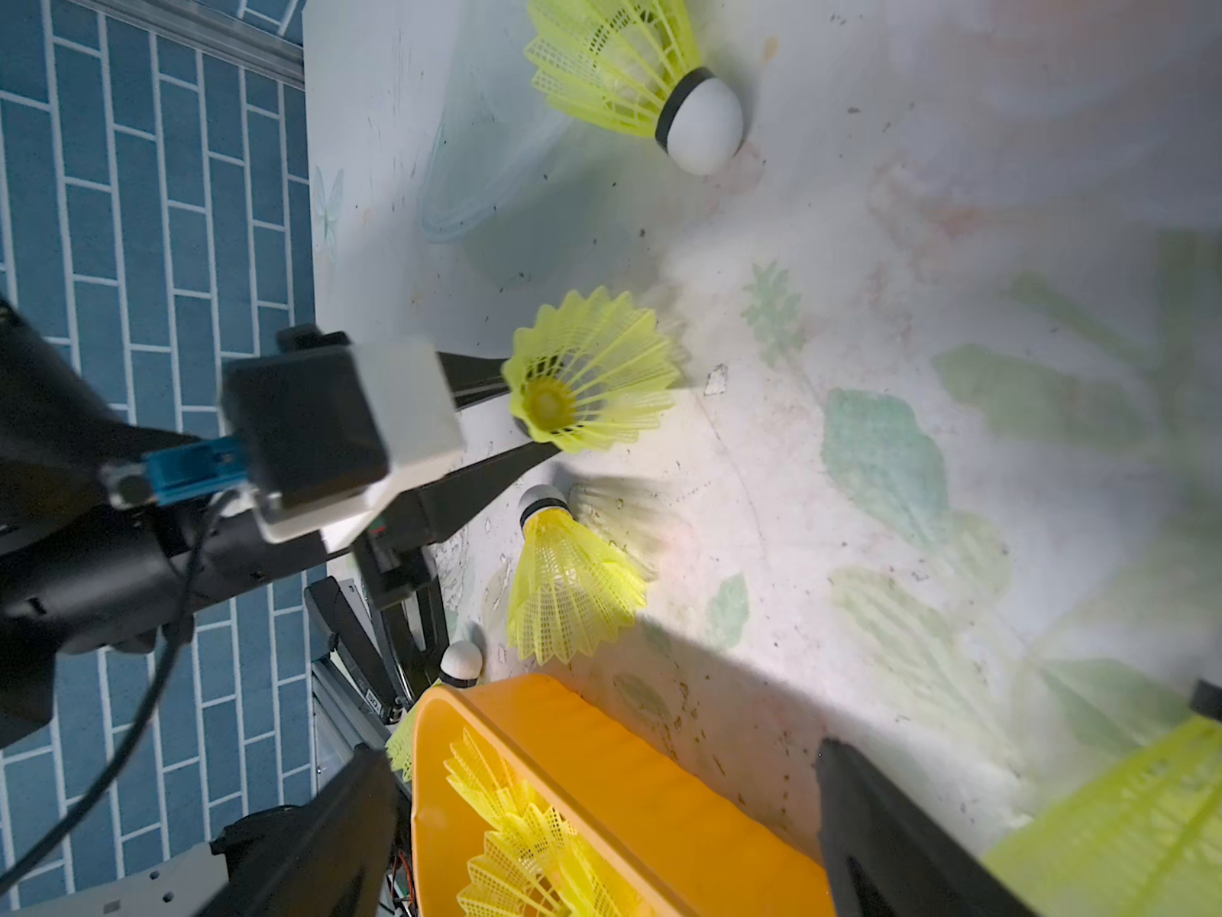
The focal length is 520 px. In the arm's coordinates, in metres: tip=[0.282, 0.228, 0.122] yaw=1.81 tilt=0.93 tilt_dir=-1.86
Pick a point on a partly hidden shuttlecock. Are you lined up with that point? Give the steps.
Partly hidden shuttlecock: at (580, 587)
Where the gripper would land if it went straight down: (850, 628)
Gap right in the picture ≈ -0.124 m
Gap up in the picture ≈ -0.011 m (measured in the arm's xy plane; from this camera angle, the point appears above the landing spot)
Picture right, in the arm's axes = (cos(yaw), sin(yaw)) = (cos(1.81), sin(1.81)) = (-0.237, 0.972)
Picture up, in the arm's axes = (-sin(yaw), cos(yaw)) = (-0.972, -0.237)
Move = gap right × picture right + gap up × picture up = -0.124 × (-0.237, 0.972) + (-0.011) × (-0.972, -0.237) = (0.040, -0.118) m
Target = tip + move = (0.282, 0.228) + (0.040, -0.118) = (0.322, 0.110) m
Length of the move = √(0.040² + (-0.118)²) = 0.125 m
Lined up (within 0.02 m)? 0.125 ≥ 0.02, so no
